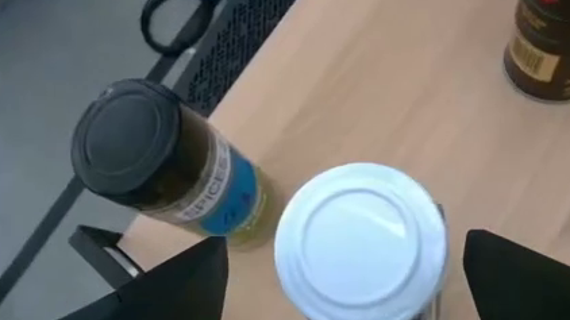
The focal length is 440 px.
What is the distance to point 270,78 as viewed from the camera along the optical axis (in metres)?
0.270

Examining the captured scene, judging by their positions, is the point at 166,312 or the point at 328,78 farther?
the point at 328,78

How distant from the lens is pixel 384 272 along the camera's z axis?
107mm

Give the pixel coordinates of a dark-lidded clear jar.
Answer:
(149,157)

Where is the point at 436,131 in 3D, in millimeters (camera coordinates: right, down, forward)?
(79, -15, 224)

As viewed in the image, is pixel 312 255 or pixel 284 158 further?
pixel 284 158

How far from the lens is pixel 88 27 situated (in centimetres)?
177.8

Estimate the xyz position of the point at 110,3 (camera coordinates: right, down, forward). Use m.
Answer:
(-0.688, -0.617, 1.785)

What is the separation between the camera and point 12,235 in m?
1.539

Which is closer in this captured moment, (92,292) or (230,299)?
(230,299)

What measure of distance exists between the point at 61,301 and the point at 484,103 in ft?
4.886

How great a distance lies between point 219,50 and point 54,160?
3.741ft

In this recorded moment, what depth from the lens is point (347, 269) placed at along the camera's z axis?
0.110 meters

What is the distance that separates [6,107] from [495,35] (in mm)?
1971

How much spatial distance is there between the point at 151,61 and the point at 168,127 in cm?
155.5

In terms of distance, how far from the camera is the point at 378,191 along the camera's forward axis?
11.5cm

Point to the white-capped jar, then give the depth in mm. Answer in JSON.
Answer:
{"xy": [362, 247], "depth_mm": 111}

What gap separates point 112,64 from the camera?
5.449 feet

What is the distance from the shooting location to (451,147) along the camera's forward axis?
0.219 metres
